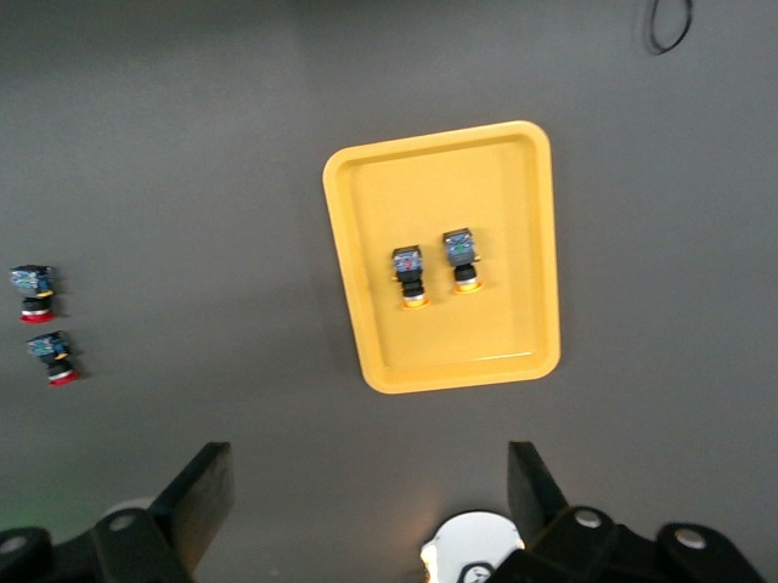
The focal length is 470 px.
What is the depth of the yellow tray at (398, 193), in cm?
62.0
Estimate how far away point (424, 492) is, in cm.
74.9
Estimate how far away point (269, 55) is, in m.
0.55
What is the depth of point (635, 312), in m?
0.62
